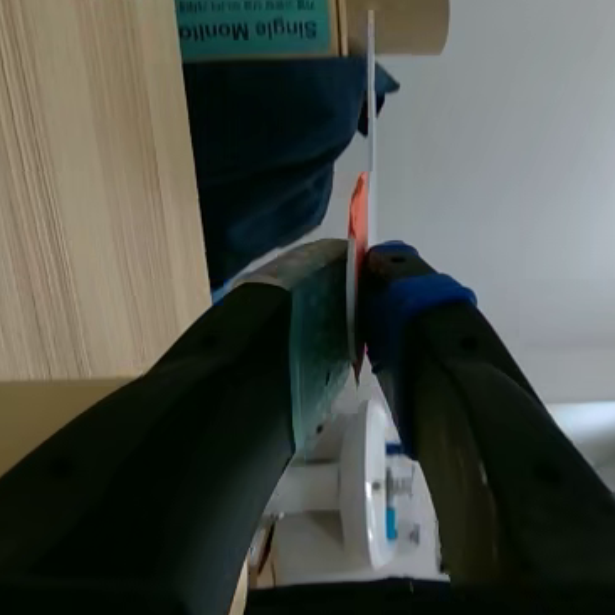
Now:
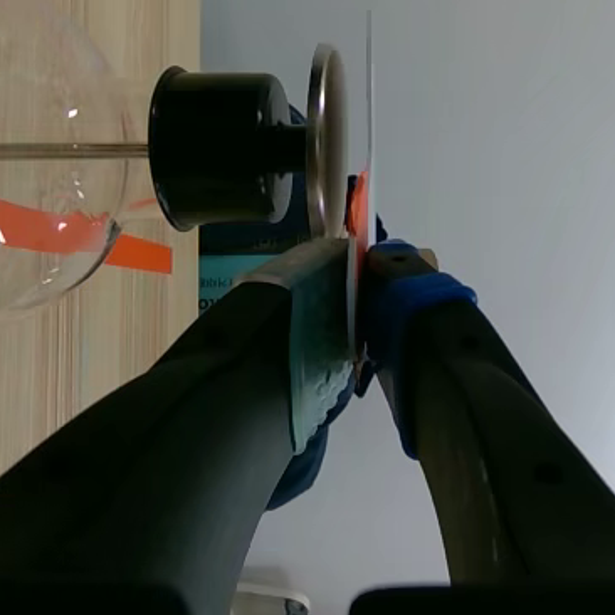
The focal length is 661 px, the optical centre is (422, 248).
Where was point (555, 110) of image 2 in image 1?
out of view
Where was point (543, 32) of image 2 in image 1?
out of view
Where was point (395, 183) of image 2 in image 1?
out of view
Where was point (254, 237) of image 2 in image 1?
out of view
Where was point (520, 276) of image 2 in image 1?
[535, 8]
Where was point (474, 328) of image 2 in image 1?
on the gripper
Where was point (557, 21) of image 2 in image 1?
out of view
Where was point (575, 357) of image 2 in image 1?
[589, 98]
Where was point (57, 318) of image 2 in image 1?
out of view
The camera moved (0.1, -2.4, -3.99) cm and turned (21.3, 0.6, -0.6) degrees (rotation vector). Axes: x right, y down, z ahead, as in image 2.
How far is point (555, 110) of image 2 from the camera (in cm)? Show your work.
In image 1: out of view, so can't triangulate
Depth ≈ 102.1 cm
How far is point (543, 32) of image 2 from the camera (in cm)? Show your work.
In image 1: out of view, so can't triangulate
Depth ≈ 94.6 cm
